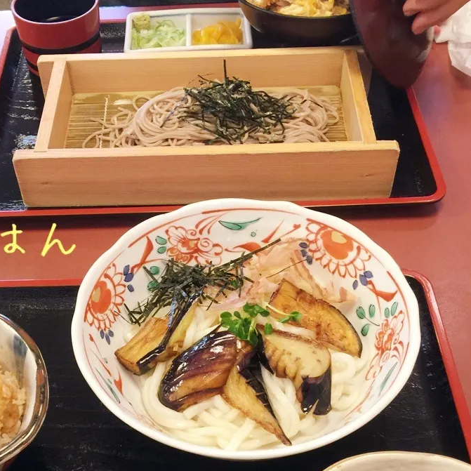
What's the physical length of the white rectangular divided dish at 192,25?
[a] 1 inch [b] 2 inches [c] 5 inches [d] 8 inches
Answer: [c] 5 inches
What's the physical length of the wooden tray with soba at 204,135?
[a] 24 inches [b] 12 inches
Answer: [b] 12 inches
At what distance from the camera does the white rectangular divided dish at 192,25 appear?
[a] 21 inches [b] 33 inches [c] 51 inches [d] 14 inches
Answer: [b] 33 inches
